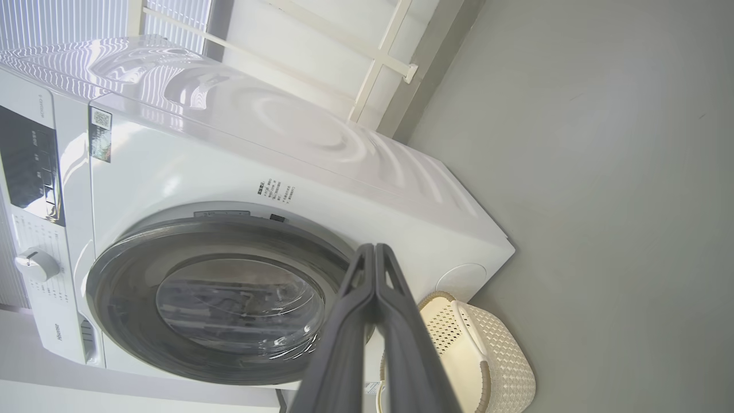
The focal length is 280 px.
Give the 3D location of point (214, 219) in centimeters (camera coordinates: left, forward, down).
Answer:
(20.9, 39.0, -1.1)

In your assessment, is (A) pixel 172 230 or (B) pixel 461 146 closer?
(A) pixel 172 230

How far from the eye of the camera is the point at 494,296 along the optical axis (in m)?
0.607

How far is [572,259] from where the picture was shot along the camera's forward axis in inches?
18.88

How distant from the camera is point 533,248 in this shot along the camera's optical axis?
1.823 ft

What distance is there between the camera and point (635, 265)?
0.390 meters

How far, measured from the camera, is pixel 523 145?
2.153ft

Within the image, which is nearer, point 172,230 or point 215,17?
point 172,230

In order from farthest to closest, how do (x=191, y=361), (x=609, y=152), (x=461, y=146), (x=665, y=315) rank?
(x=461, y=146) > (x=191, y=361) > (x=609, y=152) > (x=665, y=315)

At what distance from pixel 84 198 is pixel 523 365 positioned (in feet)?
2.452

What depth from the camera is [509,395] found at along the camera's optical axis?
0.424 metres

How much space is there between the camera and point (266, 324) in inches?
25.08

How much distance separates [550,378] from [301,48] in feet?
4.595

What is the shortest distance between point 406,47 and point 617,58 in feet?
3.132

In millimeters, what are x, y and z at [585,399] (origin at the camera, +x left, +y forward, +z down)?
(-326, 396, 254)

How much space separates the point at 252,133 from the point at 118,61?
0.927 feet

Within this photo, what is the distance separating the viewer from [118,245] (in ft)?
1.288

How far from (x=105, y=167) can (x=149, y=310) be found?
260mm

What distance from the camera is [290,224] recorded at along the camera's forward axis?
42.2 cm

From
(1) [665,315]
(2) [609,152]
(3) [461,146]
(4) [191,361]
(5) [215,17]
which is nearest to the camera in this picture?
(1) [665,315]

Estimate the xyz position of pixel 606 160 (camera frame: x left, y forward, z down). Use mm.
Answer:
(-418, 471, -116)

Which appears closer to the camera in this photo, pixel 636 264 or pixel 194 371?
pixel 636 264

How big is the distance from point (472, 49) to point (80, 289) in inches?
50.91
